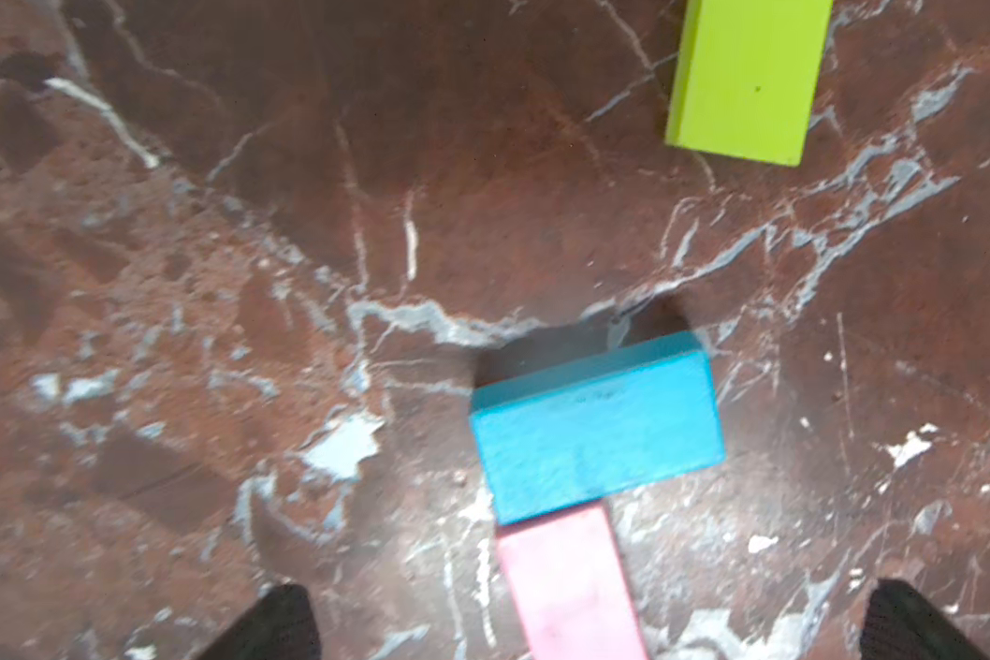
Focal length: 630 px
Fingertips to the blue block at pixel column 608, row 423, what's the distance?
0.061 m.
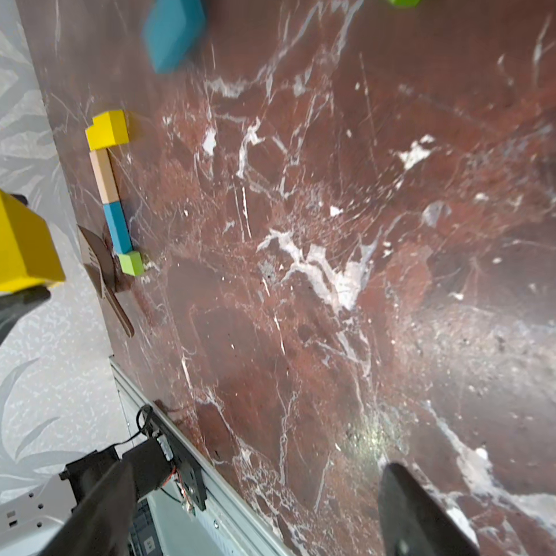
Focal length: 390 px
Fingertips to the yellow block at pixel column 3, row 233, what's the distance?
0.106 m.
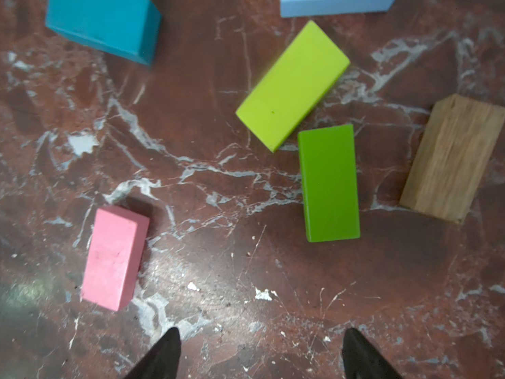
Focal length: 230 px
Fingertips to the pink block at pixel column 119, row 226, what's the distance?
0.110 m.
